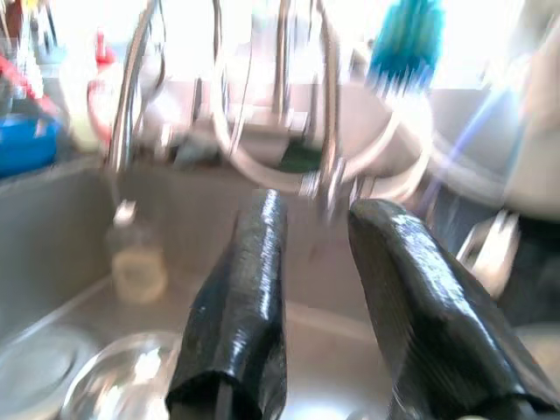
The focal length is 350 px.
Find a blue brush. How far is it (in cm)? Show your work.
Location: (407, 50)
Edges: (378, 38), (440, 53)
Span in the image = √((440 - 378)² + (53 - 38)²) = 64 px
Physical span ≈ 5.3 cm
Distance = focal length × physical span / span in the image = 350 × 5.3 / 64 = 29.0 cm
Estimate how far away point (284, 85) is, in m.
0.46
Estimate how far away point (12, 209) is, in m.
0.49
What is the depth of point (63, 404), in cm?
40.4
